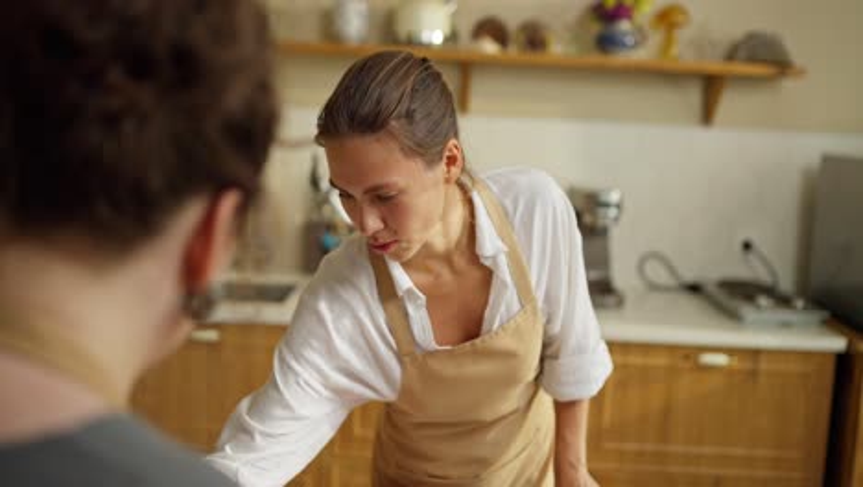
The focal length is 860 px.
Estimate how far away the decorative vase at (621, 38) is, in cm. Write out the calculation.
Opposite edges: (595, 37), (641, 38)
Real span ≈ 13.3 cm
Span in pixels = √((641 − 595)² + (38 − 37)²) = 46 px
Distance from the camera = focal length × real span ÷ span in pixels = 860 × 13.3 ÷ 46 = 248.7 cm
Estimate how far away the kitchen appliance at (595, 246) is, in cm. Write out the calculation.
Opposite edges: (595, 187), (595, 307)
Real span ≈ 34.4 cm
Span in pixels = 307 − 187 = 120 px
Distance from the camera = focal length × real span ÷ span in pixels = 860 × 34.4 ÷ 120 = 246.5 cm
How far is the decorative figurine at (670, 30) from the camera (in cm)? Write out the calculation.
Opposite edges: (677, 3), (659, 57)
Real span ≈ 17.2 cm
Span in pixels = √((677 − 659)² + (57 − 3)²) = 57 px
Distance from the camera = focal length × real span ÷ span in pixels = 860 × 17.2 ÷ 57 = 259.5 cm
